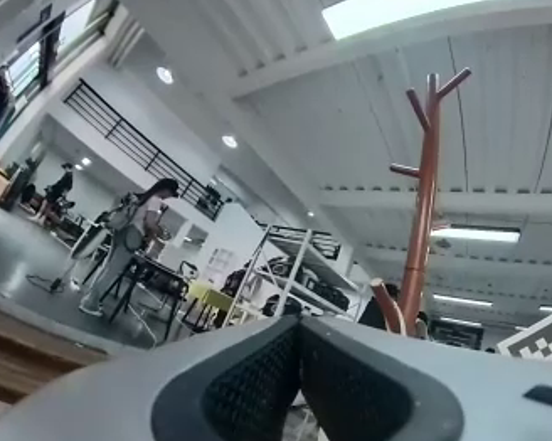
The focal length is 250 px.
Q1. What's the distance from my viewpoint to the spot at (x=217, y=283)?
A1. Approximately 6624 millimetres

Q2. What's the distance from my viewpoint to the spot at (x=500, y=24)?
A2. Approximately 812 millimetres

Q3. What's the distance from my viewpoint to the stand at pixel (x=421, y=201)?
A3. Approximately 395 millimetres

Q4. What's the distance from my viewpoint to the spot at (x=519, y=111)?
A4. Approximately 1320 millimetres

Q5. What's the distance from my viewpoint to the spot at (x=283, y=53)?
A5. Approximately 1870 millimetres

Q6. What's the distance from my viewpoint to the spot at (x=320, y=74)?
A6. Approximately 1918 millimetres

